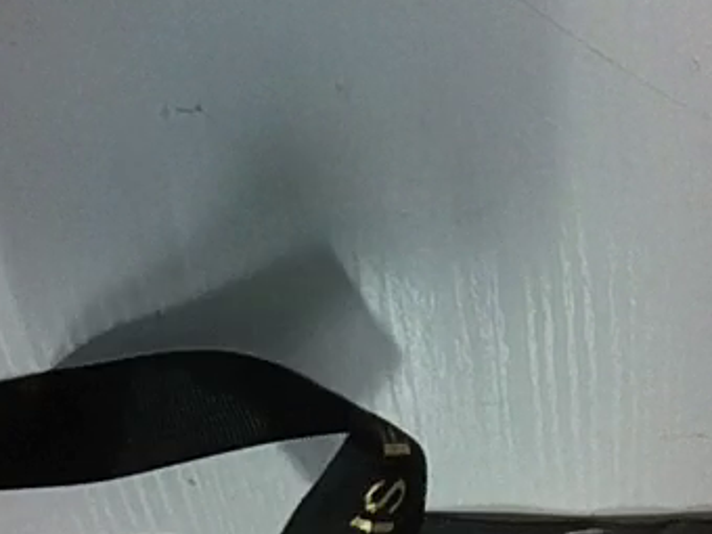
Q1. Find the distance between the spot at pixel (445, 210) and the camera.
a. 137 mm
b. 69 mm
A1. a

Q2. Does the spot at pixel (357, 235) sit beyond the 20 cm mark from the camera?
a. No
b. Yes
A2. a

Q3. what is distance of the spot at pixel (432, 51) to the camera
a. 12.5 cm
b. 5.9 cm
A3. a

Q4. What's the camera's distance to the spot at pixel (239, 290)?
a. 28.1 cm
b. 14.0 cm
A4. b

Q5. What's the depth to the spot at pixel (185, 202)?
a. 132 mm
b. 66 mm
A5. a

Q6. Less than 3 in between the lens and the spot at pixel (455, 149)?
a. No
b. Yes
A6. a

